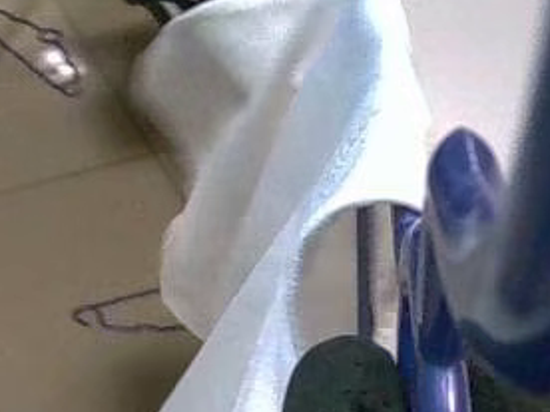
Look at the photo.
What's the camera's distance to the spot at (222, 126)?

about 29.3 centimeters

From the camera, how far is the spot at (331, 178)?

about 12.4 centimeters

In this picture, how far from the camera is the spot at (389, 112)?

about 13.3 centimeters

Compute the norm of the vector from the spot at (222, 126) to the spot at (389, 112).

about 16.5 centimeters

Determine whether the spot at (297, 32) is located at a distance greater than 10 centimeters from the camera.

yes

